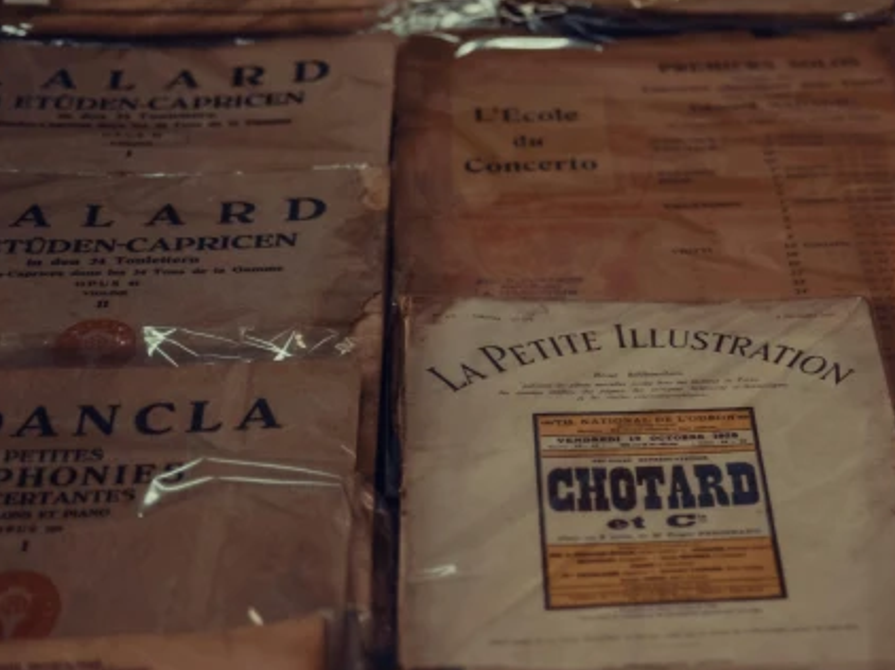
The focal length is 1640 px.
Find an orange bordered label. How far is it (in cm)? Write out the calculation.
Position in the image: (654, 509)
Edge pixels: (539, 490), (775, 526)
Size in pixels = √((775 - 539)² + (526 - 490)²) = 239 px
True size ≈ 9.2 cm
Distance = focal length · true size / size in pixels = 1640 · 9.2 / 239 = 63.1 cm
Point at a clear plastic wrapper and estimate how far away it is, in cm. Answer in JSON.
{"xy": [675, 172], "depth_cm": 76.4}
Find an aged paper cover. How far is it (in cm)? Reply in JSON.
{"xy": [104, 266], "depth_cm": 69.9}
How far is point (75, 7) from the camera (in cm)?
80.8
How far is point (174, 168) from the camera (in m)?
0.742
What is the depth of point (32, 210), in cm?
71.6
